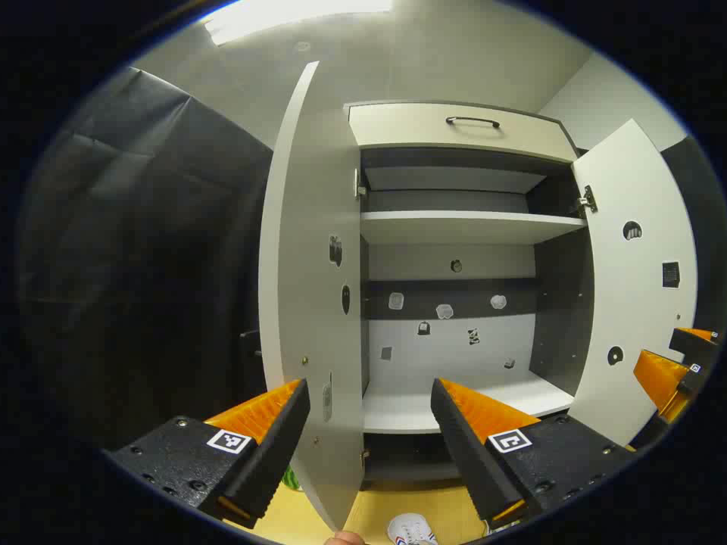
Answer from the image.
<question>The shoe cabinet at pixel (462, 266) — depth?</question>
<answer>62.1 cm.</answer>
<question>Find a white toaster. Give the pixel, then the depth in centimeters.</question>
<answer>No white toaster in view.</answer>
<question>depth of the dark handle</question>
<answer>39.9 cm.</answer>
<question>Would you say the bottom shelf sits under 20 cm away from the camera? Write 1 for yes and 0 for no.</question>
<answer>0</answer>
<question>how far point (366, 412) from point (510, 379)</question>
<answer>39.7 cm.</answer>
